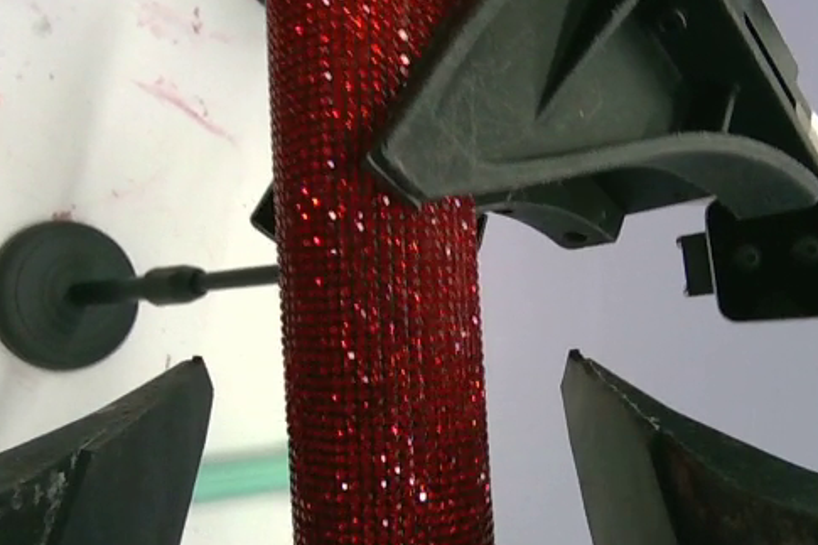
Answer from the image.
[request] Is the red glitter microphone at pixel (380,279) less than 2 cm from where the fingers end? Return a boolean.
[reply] False
